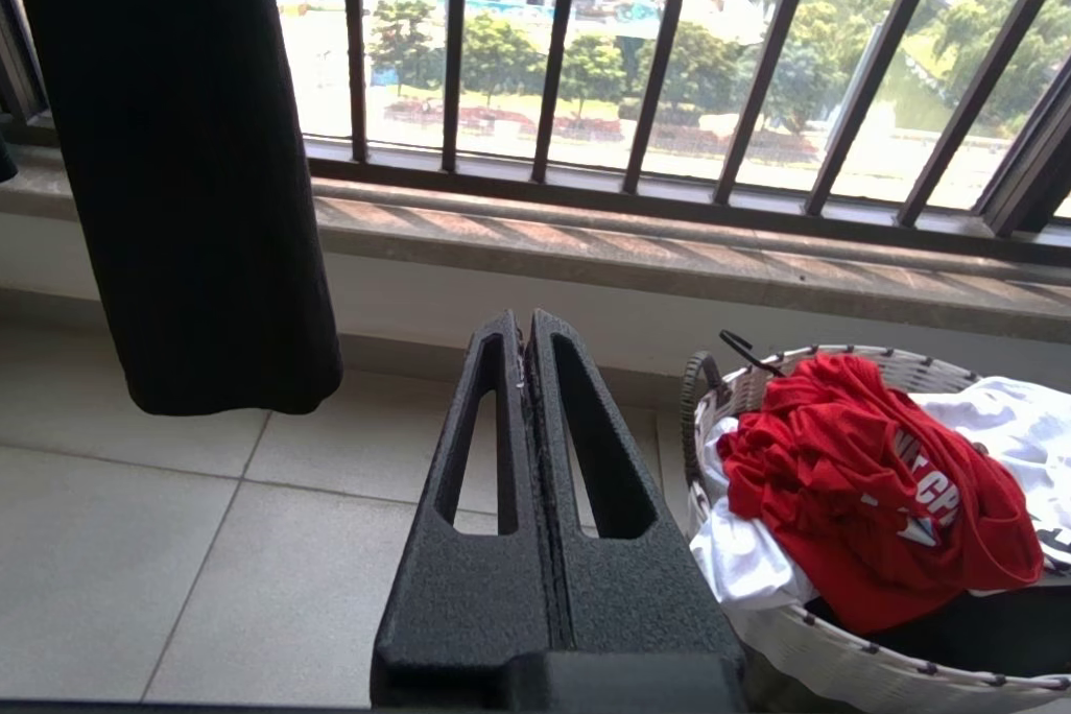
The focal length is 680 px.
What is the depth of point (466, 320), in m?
1.095
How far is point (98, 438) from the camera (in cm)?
105.0
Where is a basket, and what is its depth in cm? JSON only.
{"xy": [853, 672], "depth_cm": 55.0}
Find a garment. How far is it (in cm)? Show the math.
Pixel: (885, 505)
Opposite edges: (808, 574), (953, 432)
Size in the image = sqrt((953 - 808)^2 + (574 - 432)^2) = 203 px
Real size: about 16.4 cm
Depth = focal length * real size / size in the image = 680 * 16.4 / 203 = 54.9 cm
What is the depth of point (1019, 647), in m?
0.557
